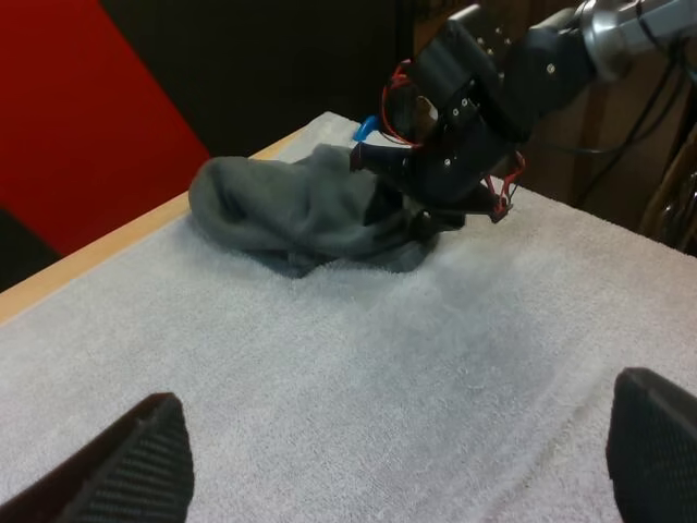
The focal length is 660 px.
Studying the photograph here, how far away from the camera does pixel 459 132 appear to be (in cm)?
50.0

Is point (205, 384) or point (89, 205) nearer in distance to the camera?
point (205, 384)

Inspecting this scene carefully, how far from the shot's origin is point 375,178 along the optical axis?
68.9cm

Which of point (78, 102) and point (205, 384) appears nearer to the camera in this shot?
point (205, 384)

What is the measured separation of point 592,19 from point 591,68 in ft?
0.099

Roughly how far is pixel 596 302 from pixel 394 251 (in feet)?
0.620

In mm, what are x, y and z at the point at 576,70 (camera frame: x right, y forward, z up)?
(137, 429, 130)

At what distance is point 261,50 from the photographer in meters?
1.072

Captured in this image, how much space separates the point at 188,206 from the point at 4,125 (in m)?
0.303

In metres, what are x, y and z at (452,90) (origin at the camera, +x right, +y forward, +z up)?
(0.063, 0.471, 0.129)

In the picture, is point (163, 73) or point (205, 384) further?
point (163, 73)

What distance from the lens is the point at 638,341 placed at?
566 mm

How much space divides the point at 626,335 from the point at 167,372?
38.7 cm

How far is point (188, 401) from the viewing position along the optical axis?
0.520 m

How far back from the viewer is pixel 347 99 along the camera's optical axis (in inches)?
50.36

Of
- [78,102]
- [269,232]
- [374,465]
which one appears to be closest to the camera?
[374,465]

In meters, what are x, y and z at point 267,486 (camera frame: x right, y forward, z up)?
(-0.067, 0.463, -0.149)

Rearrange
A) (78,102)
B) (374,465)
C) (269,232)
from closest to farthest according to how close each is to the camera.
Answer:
(374,465), (269,232), (78,102)

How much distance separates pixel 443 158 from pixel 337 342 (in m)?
0.179

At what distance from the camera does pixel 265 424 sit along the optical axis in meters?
0.503

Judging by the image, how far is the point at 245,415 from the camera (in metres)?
0.510

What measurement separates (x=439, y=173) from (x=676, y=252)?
0.927 feet

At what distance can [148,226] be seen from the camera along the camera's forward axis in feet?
2.285
